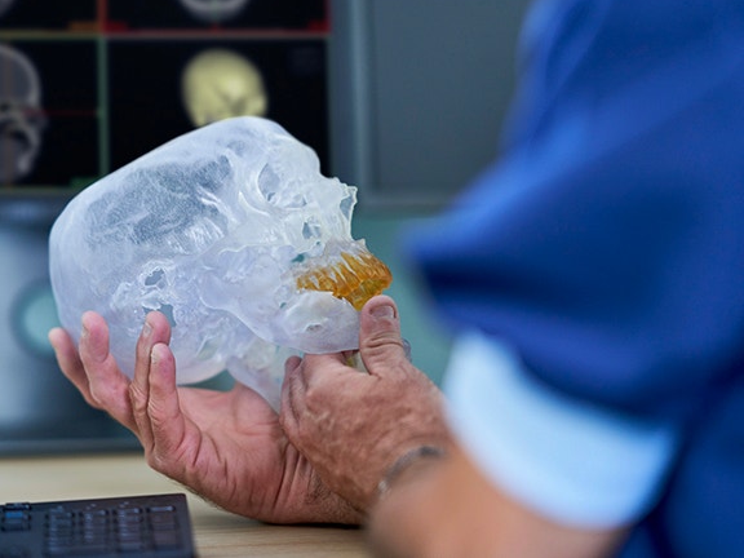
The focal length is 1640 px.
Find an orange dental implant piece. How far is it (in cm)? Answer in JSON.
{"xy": [346, 274], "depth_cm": 91.5}
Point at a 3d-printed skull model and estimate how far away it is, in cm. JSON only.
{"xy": [217, 255], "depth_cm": 93.7}
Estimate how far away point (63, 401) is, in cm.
130.5
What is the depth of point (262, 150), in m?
0.95
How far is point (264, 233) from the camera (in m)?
0.93
